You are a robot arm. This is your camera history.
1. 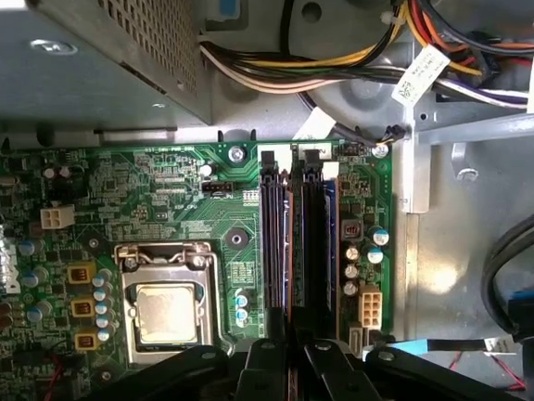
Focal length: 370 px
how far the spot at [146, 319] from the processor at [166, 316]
0.4 inches
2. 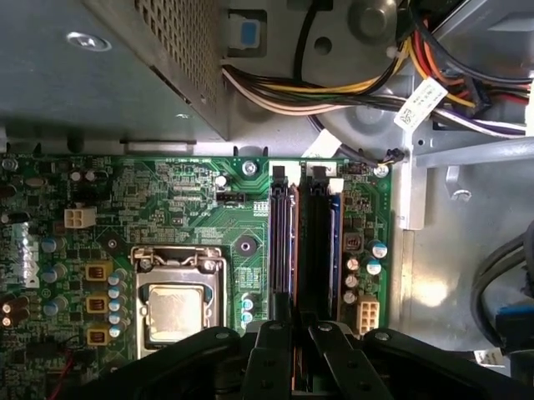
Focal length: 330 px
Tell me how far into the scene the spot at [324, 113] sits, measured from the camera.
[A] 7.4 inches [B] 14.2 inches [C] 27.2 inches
A
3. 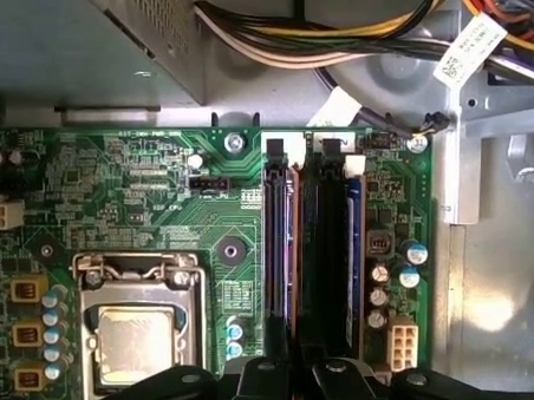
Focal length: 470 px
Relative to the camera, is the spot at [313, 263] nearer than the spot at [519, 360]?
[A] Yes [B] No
A
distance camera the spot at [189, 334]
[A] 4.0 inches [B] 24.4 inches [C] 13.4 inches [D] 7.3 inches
D
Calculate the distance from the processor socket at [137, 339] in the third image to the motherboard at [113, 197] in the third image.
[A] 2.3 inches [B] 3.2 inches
A
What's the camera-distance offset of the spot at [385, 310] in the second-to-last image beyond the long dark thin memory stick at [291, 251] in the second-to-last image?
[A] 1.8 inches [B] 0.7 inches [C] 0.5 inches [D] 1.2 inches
D
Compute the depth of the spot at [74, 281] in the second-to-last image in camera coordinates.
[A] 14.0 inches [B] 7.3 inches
B
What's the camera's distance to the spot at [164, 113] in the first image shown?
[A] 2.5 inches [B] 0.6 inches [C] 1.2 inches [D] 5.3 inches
D
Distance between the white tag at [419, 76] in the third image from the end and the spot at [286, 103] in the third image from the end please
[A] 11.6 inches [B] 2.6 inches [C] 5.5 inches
B
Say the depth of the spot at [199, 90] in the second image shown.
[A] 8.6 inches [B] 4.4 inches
B
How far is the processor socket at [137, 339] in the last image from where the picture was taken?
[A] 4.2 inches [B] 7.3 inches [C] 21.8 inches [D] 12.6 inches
B
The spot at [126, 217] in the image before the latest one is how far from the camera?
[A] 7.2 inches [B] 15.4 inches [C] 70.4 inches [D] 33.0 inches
A
